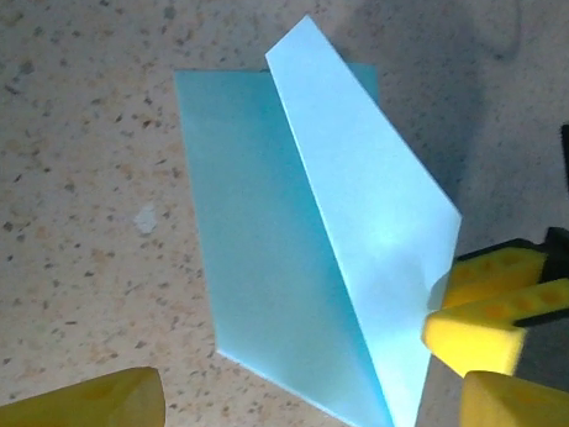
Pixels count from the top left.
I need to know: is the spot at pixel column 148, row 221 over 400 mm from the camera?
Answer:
No
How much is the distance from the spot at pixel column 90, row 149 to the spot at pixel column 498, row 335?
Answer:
157 mm
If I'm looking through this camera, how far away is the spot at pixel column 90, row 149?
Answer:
149 mm
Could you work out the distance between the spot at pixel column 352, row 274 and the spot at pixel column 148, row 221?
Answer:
88 mm
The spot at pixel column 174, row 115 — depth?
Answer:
167 mm
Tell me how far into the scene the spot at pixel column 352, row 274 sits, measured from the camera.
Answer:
202 mm
